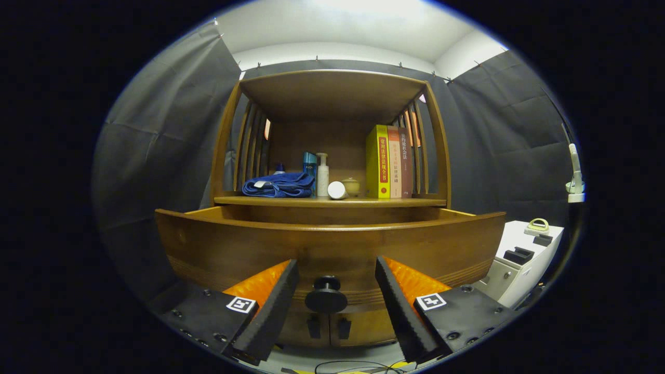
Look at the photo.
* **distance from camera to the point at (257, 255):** 0.14 m
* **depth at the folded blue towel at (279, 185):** 0.43 m
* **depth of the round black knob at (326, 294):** 0.11 m
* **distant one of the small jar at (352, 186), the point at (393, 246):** the small jar at (352, 186)
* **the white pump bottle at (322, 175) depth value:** 0.66 m
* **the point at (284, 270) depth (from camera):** 0.11 m
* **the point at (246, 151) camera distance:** 0.48 m
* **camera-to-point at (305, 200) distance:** 0.36 m
